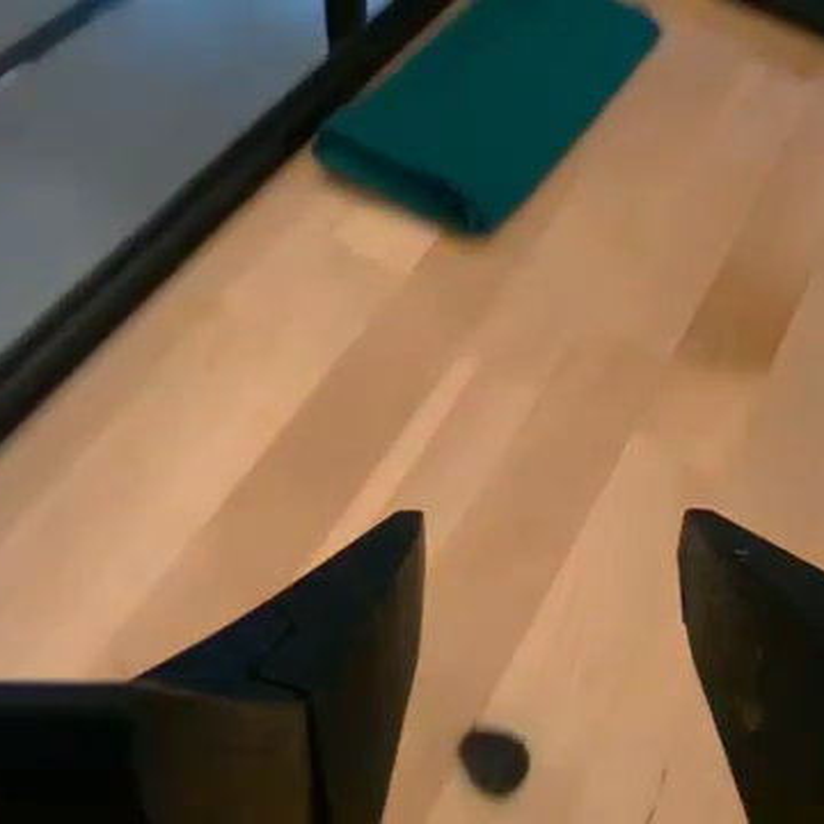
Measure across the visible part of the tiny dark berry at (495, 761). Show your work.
Physical size ≈ 2.8 cm
Edges: (461, 744), (527, 777)
Size in pixels = √((527 - 461)² + (777 - 744)²) = 74 px
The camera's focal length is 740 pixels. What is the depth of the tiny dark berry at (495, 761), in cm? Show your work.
Depth = focal length × physical size / size in pixels = 740 × 2.8 / 74 = 28.0 cm
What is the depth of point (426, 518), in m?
0.328
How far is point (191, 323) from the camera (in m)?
0.362
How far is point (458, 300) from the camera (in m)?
0.385
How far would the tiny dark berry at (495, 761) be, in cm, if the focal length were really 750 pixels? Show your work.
Depth = focal length × physical size / size in pixels = 750 × 2.8 / 74 = 28.4 cm
